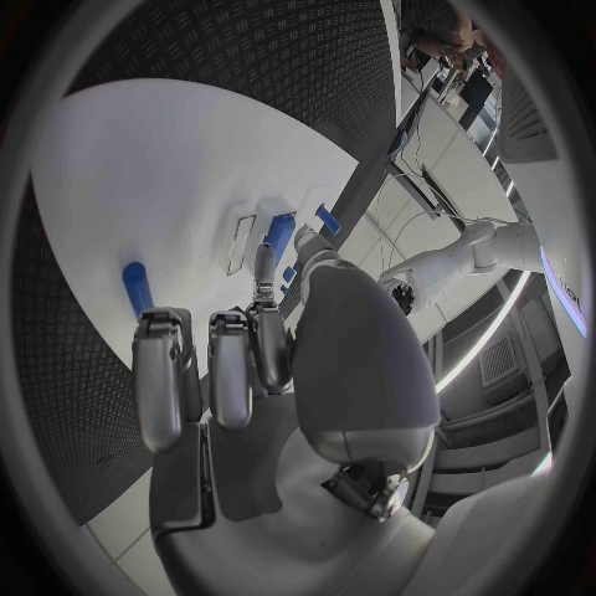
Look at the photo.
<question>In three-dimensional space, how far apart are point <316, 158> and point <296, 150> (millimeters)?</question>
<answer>Estimated: 43 mm.</answer>
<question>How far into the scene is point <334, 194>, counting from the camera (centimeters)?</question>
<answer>28.2 cm, roughly.</answer>
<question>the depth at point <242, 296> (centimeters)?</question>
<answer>Estimated at 23.5 cm.</answer>
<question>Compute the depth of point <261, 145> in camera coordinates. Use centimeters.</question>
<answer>Estimated at 10.0 cm.</answer>
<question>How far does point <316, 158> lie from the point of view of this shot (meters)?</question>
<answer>Around 0.162 m.</answer>
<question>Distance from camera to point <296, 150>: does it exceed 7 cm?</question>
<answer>yes</answer>
